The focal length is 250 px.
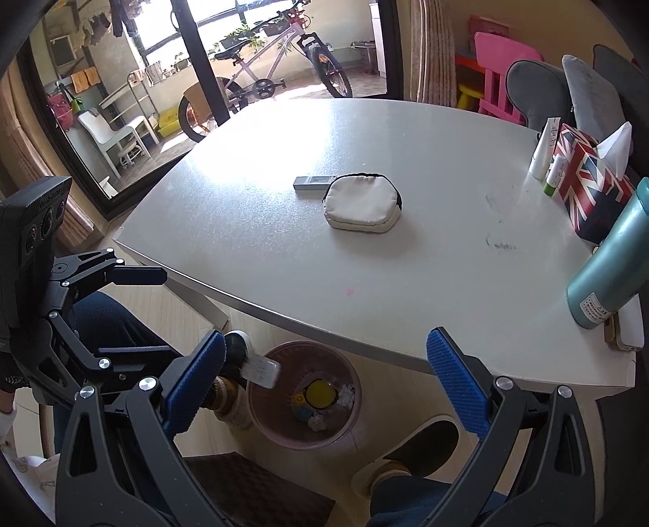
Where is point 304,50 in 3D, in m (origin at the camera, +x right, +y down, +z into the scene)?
(-0.134, -1.430, 1.222)

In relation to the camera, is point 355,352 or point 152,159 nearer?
point 355,352

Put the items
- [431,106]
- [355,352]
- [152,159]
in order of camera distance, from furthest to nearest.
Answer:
1. [152,159]
2. [431,106]
3. [355,352]

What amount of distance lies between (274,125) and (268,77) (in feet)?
4.078

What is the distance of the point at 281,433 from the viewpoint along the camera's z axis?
1.293ft

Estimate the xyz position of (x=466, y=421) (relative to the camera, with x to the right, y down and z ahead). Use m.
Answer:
(0.050, 0.056, 0.064)

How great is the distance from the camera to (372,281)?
0.746 ft

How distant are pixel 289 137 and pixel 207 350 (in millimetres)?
437

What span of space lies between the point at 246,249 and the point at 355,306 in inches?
5.61

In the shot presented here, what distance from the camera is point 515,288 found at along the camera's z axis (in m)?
0.191

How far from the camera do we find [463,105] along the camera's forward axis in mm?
1052

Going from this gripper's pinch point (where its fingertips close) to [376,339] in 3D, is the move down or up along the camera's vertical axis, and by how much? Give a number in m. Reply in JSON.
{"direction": "down", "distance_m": 0.027}

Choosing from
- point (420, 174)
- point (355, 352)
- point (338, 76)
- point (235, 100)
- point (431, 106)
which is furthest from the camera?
point (338, 76)

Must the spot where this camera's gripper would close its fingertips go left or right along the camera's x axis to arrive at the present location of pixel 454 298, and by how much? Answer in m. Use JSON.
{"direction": "right", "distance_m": 0.116}

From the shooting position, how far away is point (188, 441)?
20.61 inches

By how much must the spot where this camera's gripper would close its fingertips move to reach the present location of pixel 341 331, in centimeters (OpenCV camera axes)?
(1.3, 2.2, 7.7)

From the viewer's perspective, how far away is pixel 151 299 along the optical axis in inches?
33.65

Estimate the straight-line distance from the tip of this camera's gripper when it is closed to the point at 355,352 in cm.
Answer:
10.0

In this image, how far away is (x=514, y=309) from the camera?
18.1 centimetres

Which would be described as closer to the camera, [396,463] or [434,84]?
[396,463]

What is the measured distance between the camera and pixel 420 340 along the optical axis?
0.188 m

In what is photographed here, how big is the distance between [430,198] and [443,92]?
1.278 metres

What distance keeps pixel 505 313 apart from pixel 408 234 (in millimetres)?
129

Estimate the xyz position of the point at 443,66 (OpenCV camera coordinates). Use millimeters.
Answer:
(632, -1044, 903)

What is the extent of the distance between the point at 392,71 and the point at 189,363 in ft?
5.640

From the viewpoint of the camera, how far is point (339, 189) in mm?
279

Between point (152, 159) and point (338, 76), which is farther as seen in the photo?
point (152, 159)
